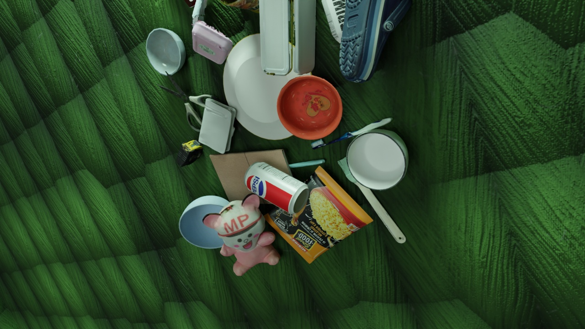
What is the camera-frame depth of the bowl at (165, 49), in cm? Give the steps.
Edge pixels: (165, 28), (165, 75)
Actual span across the view ≈ 10.9 cm
Apparent span = 75 − 28 = 47 px
Focal length ≈ 420 px
Distance = focal length × actual span ÷ apparent span = 420 × 10.9 ÷ 47 = 97.4 cm
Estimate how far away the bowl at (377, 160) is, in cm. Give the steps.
Edge pixels: (346, 159), (408, 159)
Actual span across the view ≈ 11.8 cm
Apparent span = 408 − 346 = 62 px
Distance = focal length × actual span ÷ apparent span = 420 × 11.8 ÷ 62 = 79.9 cm
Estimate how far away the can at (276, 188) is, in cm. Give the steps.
Edge pixels: (247, 170), (306, 203)
Actual span across the view ≈ 14.6 cm
Apparent span = √((306 − 247)² + (203 − 170)²) = 68 px
Distance = focal length × actual span ÷ apparent span = 420 × 14.6 ÷ 68 = 90.2 cm
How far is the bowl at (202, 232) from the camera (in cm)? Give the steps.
Edge pixels: (205, 195), (205, 248)
Actual span across the view ≈ 13.4 cm
Apparent span = 248 − 195 = 53 px
Distance = focal length × actual span ÷ apparent span = 420 × 13.4 ÷ 53 = 106.2 cm
